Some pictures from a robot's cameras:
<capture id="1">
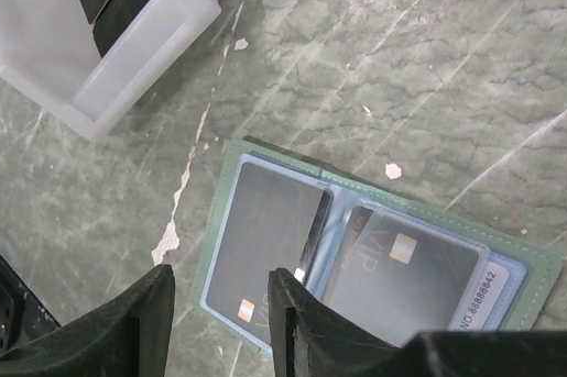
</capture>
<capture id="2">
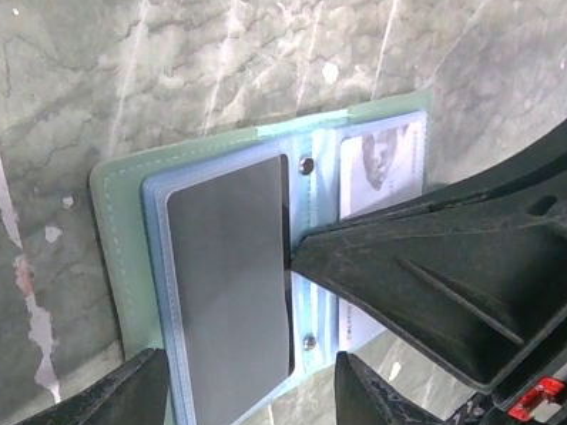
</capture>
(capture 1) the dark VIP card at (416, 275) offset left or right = Right 8cm.
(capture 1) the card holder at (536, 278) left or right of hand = Right.
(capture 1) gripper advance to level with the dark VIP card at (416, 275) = 2cm.
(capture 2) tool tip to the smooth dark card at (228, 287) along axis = 3cm.
